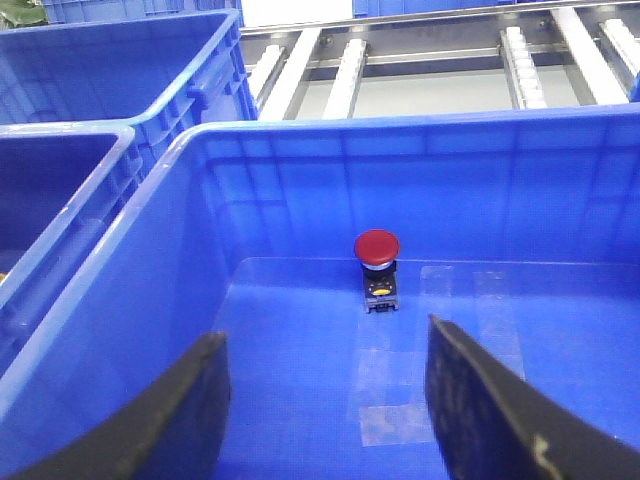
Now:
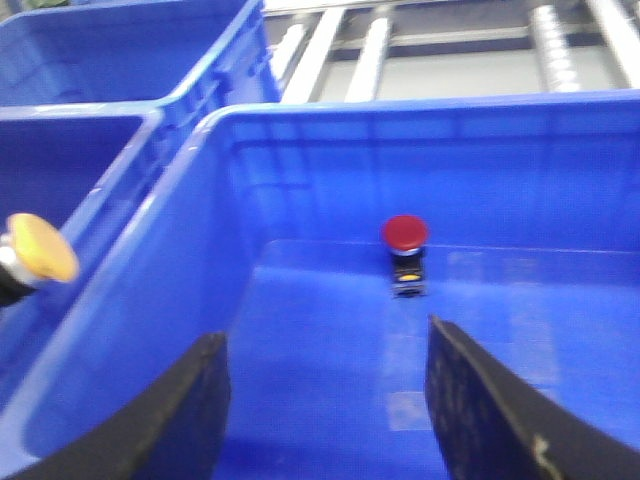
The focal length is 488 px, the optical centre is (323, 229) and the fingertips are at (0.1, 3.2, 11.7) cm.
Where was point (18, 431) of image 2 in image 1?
out of view
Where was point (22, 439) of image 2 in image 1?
out of view
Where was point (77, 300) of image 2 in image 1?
[43, 317]
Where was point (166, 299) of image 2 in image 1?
[137, 317]
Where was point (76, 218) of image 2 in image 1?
[44, 237]
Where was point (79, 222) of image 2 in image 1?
[47, 241]
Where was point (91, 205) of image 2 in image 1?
[60, 224]
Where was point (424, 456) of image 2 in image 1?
[392, 471]
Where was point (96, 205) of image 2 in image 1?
[65, 224]
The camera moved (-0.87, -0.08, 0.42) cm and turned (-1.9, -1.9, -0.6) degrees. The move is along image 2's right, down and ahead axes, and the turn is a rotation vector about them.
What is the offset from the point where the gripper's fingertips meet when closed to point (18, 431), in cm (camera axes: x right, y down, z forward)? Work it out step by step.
Same point in image 1: out of view, so can't triangulate
Estimated depth ≈ 23.5 cm
Right of the camera ≈ -14.6 cm
Down from the camera ≈ 9.6 cm
From the fingertips = (right, down, depth) - fingertips = (-14.6, 9.6, 23.5) - (0.1, 3.2, 11.7) = (-14.7, 6.4, 11.8) cm
If I closed now, would that point be between the fingertips? no
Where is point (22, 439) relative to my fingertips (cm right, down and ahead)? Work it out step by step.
Same point in image 1: out of view, so can't triangulate
Estimated depth ≈ 23.4 cm
Right of the camera ≈ -14.3 cm
Down from the camera ≈ 9.9 cm
From the fingertips = (right, down, depth) - fingertips = (-14.3, 9.9, 23.4) - (0.1, 3.2, 11.7) = (-14.4, 6.7, 11.7) cm
If I closed now, would that point be between the fingertips? no
